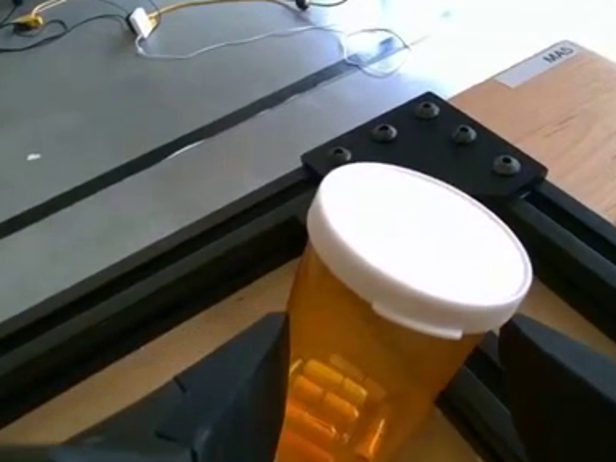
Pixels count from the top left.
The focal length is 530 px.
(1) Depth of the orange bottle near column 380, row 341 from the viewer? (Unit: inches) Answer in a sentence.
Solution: That's 3.9 inches.
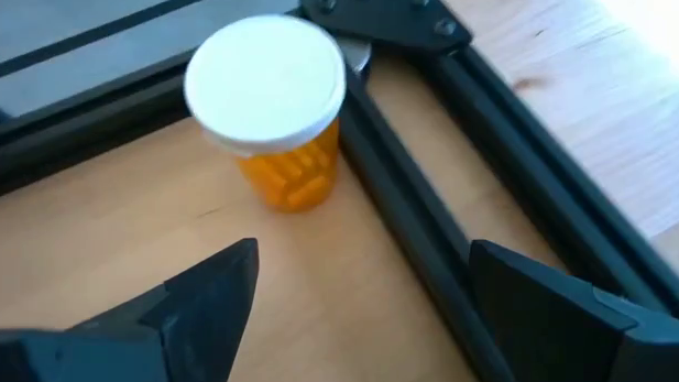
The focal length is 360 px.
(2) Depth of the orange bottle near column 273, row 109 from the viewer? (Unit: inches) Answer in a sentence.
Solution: That's 3.7 inches.
